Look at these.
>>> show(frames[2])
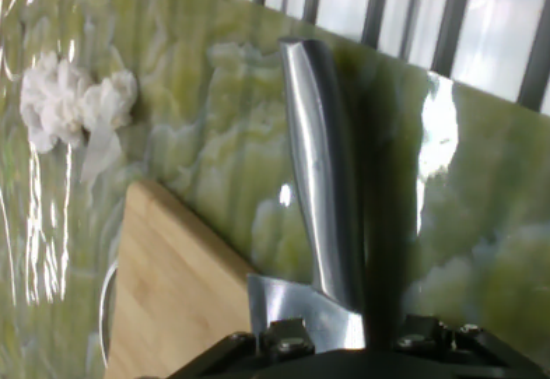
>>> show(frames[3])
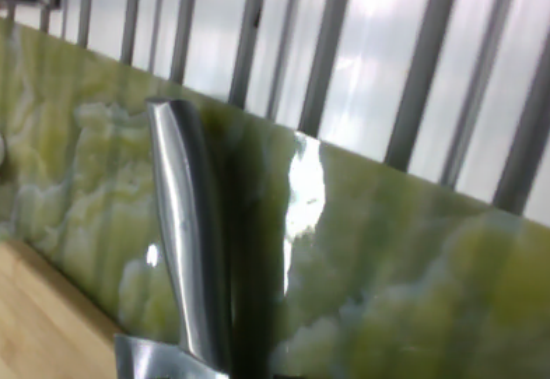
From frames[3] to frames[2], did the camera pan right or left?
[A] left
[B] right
A
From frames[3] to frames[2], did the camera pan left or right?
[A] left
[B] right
A
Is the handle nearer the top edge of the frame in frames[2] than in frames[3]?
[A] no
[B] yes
B
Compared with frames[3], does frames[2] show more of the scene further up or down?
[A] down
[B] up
A
